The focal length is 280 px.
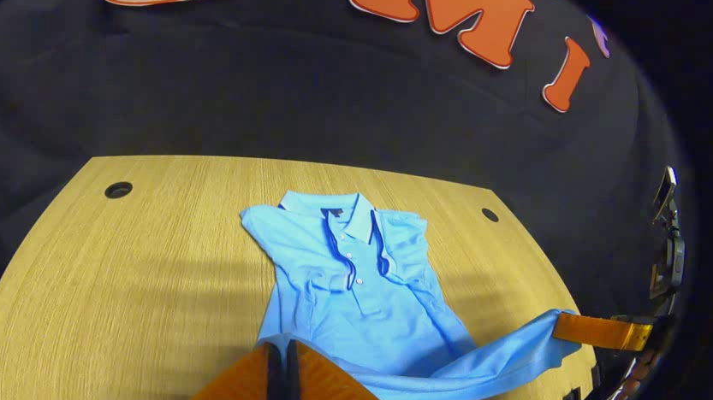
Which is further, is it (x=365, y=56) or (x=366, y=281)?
(x=365, y=56)

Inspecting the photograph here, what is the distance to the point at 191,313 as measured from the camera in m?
0.237

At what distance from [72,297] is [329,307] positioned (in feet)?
1.094

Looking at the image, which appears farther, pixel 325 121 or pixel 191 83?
pixel 325 121

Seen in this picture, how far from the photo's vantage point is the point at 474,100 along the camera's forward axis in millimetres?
568

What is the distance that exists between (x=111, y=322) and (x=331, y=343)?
25.6 centimetres

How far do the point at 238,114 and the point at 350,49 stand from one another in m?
0.261

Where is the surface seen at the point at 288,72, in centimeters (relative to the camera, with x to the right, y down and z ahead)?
(-10.6, -27.0, 44.2)

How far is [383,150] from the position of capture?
0.642 metres

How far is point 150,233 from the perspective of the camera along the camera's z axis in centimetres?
31.2

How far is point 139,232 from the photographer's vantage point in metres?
0.305

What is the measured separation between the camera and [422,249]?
450mm

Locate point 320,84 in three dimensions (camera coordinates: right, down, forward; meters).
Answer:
(-0.054, -0.253, 0.480)

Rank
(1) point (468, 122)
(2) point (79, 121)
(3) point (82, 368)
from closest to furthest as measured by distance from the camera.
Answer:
(3) point (82, 368), (2) point (79, 121), (1) point (468, 122)

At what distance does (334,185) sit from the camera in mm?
580

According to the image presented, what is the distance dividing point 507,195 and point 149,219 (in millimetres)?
1011

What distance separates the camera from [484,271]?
470 millimetres

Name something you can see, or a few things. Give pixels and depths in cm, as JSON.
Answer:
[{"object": "light blue polo shirt", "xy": [353, 285], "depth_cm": 34.6}, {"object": "wooden table", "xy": [121, 290], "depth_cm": 21.9}]
